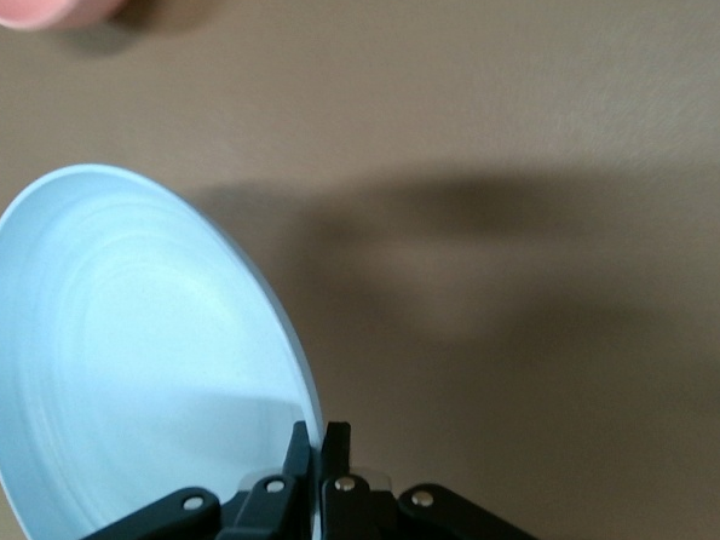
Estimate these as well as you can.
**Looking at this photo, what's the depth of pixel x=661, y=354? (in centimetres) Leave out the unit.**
21.0

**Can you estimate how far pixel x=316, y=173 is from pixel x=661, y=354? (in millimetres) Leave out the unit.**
191

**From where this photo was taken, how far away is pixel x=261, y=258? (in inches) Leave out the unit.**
11.3

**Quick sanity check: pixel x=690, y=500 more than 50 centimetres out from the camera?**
no

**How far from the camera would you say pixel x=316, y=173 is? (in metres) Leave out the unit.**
0.261

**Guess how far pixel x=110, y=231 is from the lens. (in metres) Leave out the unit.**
0.186

